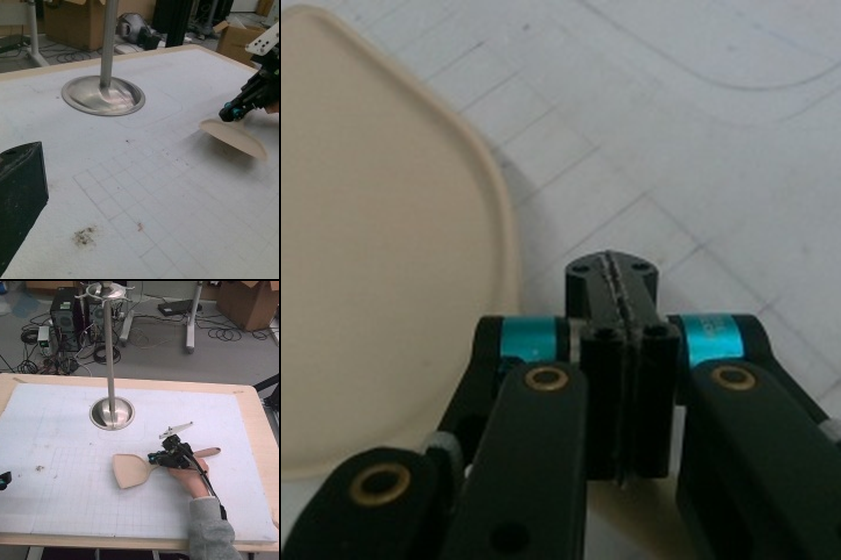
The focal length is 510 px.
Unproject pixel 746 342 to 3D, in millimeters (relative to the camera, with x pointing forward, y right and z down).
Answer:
(78, 28, 9)

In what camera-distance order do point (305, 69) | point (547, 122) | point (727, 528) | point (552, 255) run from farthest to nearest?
point (305, 69) → point (547, 122) → point (552, 255) → point (727, 528)

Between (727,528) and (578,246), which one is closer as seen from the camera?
(727,528)

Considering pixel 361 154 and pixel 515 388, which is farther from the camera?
pixel 361 154

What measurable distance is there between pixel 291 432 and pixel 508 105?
0.099 metres

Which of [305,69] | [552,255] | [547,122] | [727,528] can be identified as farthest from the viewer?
[305,69]

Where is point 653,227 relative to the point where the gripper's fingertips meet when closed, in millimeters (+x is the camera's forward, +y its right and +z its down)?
(6, 14, -19)

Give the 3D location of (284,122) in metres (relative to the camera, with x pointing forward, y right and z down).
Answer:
(0.157, -0.087, -0.049)

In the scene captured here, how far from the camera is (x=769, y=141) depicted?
12.3 centimetres

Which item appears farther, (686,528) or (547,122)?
(547,122)

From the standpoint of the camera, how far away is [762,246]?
0.112m

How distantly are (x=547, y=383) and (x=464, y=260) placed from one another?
0.163ft

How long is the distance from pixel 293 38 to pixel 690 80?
13.8 cm

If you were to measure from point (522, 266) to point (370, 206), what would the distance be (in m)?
0.047

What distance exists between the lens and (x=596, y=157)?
0.130 meters

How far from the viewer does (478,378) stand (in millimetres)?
77

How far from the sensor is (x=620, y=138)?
0.131m

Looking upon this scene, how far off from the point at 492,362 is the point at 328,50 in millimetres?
146

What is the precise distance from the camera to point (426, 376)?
0.328ft

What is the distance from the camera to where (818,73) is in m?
0.128

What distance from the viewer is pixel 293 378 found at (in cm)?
10.5

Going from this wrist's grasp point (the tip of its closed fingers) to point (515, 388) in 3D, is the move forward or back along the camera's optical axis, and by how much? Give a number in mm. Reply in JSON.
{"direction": "back", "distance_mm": 45}

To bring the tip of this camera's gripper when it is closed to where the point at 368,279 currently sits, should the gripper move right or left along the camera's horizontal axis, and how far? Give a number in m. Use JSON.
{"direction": "left", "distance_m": 0.051}

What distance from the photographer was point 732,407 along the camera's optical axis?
63mm

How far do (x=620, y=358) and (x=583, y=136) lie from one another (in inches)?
3.07

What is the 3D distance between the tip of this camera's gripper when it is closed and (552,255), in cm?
1.6

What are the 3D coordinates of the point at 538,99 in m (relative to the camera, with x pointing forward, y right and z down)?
(0.142, -0.006, -0.051)
